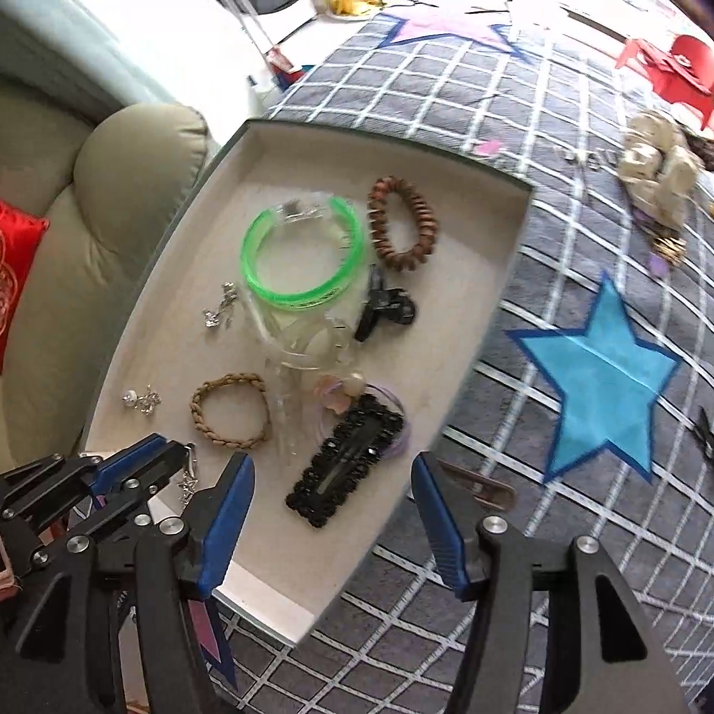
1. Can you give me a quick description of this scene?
A shallow box holding bracelets, hair accessories and small silvery trinkets sits on a grey cloth with white grid lines. Dark gripper fingers with blue pads reach in from the bottom of the view. A padded green-grey seat with a red cushion is on the left, and more small items are scattered on the cloth to the right.
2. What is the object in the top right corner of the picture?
A small red chair
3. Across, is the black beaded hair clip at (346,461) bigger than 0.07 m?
Nope.
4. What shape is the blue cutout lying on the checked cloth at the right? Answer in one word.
Star
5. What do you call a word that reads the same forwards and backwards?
A palindrome
